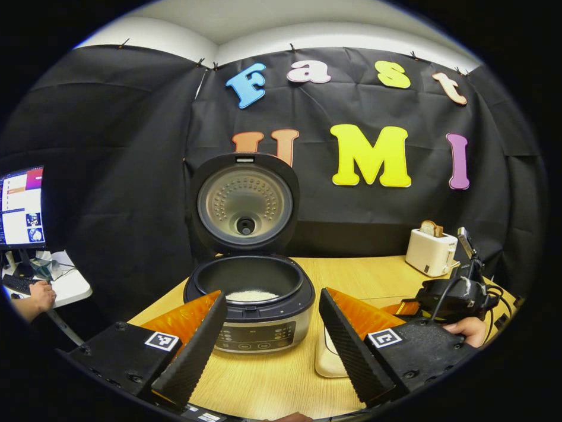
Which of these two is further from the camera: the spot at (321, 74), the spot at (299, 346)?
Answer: the spot at (321, 74)
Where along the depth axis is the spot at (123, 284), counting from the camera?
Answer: 0.613 m
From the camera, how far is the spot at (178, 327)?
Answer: 0.075 m
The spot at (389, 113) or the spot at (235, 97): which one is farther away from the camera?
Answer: the spot at (235, 97)
